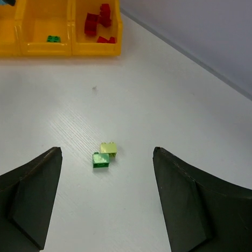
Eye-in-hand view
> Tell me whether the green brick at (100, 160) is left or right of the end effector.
left
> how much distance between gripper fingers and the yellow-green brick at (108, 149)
0.262 meters
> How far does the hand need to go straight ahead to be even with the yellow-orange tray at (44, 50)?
0.380 meters
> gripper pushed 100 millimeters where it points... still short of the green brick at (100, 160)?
yes
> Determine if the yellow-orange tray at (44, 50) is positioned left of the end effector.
yes
